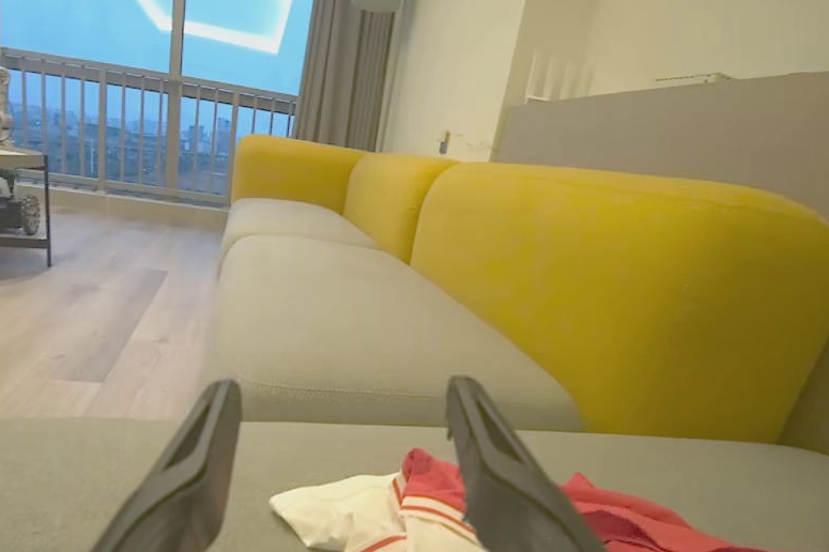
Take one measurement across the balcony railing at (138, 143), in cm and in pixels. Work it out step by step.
Real size ≈ 84.9 cm
Edges: (131, 192), (151, 70)
Size in the image = sqrt((151 - 131)^2 + (192 - 70)^2) = 124 px
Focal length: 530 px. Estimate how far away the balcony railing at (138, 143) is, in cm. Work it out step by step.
Distance = focal length * real size / size in the image = 530 * 84.9 / 124 = 362.9 cm
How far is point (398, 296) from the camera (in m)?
1.12
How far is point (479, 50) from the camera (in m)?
2.12
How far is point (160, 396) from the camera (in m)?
1.32
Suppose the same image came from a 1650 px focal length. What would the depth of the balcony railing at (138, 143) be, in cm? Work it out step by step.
Distance = focal length * real size / size in the image = 1650 * 84.9 / 124 = 1129.7 cm
